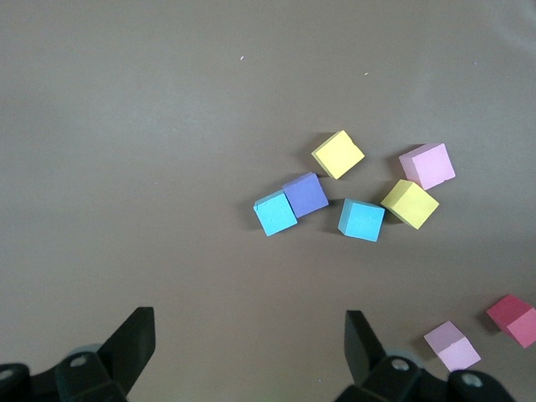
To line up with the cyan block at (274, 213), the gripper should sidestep right.
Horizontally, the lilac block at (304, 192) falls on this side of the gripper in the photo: right
